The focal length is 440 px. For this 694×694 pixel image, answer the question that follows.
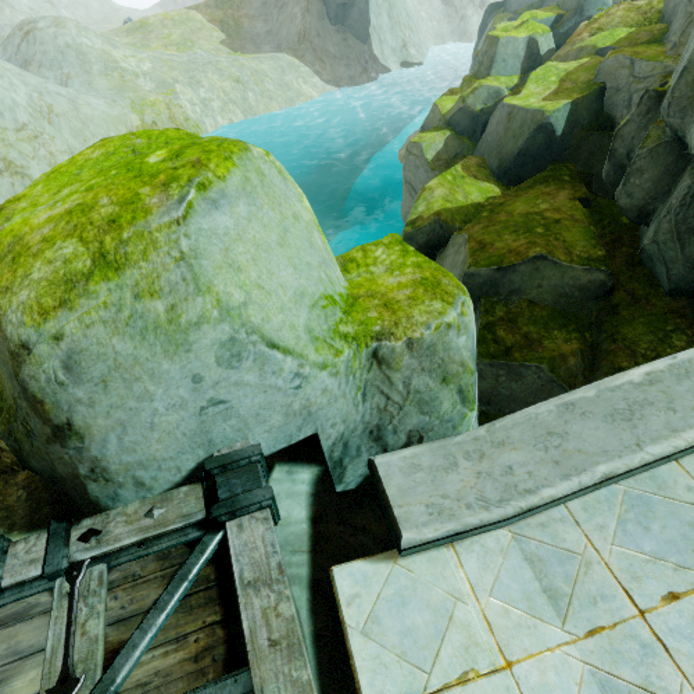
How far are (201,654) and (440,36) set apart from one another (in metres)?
85.5

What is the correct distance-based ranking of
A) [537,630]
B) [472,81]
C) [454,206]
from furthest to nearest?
[472,81] > [454,206] > [537,630]

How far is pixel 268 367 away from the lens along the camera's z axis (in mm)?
3491

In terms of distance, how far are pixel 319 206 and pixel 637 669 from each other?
135 feet

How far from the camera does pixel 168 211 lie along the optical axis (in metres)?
3.07

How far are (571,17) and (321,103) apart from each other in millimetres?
25887

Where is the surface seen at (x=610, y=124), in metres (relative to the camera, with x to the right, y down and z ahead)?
(9.81, -8.31, 16.70)

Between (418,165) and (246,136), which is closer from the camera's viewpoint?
(418,165)

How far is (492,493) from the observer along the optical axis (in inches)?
125

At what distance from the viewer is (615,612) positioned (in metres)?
2.80

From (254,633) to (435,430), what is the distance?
8.09 ft

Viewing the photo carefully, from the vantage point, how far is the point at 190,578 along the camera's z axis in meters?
2.97

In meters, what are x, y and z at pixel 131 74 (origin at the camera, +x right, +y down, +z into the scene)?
(-18.14, -22.89, 37.35)

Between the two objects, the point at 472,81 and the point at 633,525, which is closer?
the point at 633,525

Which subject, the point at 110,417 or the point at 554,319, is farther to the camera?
the point at 554,319

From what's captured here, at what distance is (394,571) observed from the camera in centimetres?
302

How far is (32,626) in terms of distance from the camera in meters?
2.86

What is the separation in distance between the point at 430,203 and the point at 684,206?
7.87 metres

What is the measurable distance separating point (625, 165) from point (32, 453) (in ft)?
45.7

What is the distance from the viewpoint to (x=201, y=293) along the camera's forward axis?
3100 mm

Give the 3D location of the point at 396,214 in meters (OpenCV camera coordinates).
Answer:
(2.88, -7.74, 26.04)

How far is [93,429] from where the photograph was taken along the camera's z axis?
122 inches

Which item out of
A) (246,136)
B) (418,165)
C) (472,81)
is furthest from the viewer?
(246,136)
